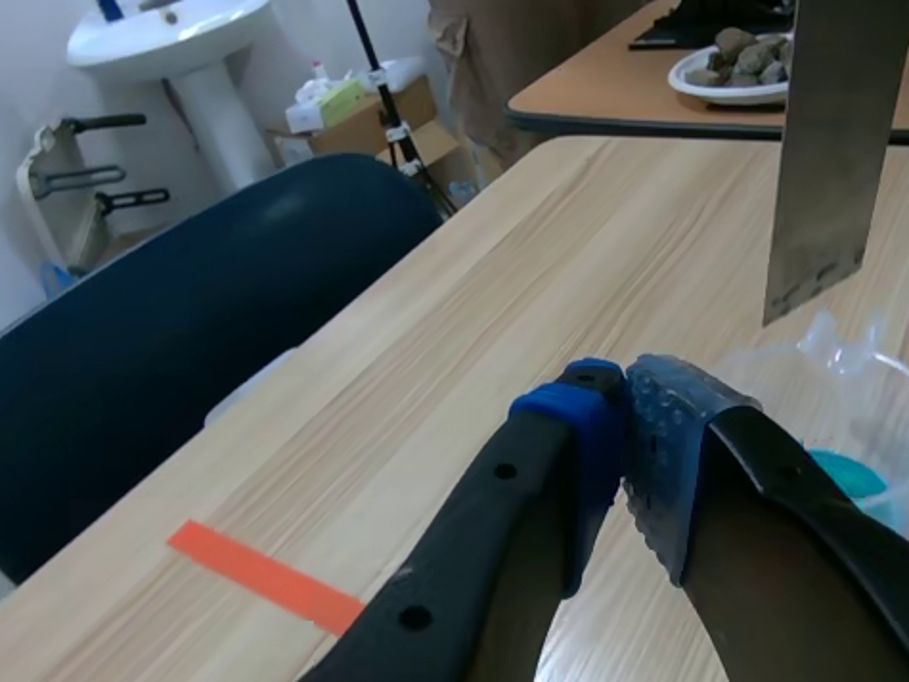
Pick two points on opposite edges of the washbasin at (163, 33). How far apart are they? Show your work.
Actual span ≈ 53.3 cm
Edges: (66, 56), (268, 9)
Apparent span = √((268 - 66)² + (56 - 9)²) = 207 px
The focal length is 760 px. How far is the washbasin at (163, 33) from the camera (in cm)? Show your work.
Distance from the camera = focal length × actual span / apparent span = 760 × 53.3 / 207 = 195.7 cm
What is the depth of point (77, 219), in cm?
204.4
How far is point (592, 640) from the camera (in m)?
0.327
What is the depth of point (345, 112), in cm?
211.6
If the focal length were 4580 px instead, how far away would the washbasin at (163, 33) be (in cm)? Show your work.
Distance from the camera = focal length × actual span / apparent span = 4580 × 53.3 / 207 = 1179.3 cm
